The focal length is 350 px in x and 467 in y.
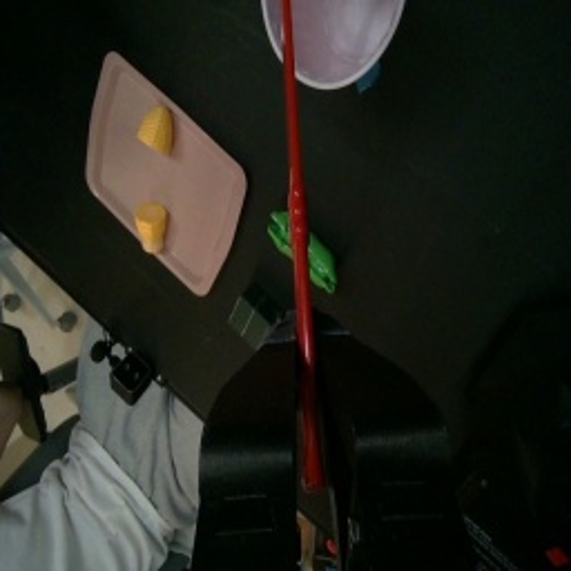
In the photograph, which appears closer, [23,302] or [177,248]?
[177,248]

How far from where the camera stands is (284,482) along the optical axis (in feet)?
0.233

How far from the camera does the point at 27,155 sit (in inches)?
21.39

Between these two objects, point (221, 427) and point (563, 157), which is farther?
point (563, 157)

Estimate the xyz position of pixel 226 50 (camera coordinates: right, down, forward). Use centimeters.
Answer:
(-6.4, -19.3, 37.8)

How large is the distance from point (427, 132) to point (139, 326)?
442 mm

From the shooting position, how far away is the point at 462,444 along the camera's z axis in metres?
0.393

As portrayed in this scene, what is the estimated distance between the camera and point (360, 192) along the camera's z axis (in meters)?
0.363

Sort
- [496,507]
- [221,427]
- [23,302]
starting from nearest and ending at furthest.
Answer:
1. [221,427]
2. [496,507]
3. [23,302]

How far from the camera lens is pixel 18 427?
936 millimetres

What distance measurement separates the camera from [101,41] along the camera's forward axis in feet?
1.433

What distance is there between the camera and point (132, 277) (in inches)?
20.34

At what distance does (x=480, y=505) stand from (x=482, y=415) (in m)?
0.090

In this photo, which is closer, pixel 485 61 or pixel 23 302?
pixel 485 61

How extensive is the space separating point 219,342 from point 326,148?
0.796 feet

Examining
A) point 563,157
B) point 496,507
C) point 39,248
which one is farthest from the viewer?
point 39,248

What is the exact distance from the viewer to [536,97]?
0.946ft

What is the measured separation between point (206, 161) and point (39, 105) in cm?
29.4

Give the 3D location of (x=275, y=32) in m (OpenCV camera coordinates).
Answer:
(-0.007, -0.133, 0.242)

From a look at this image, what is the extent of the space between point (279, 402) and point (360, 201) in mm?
306

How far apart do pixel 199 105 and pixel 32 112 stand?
0.984 ft

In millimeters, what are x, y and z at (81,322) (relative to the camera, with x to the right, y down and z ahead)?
(-915, 119, 1563)

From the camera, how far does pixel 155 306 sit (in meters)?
0.513
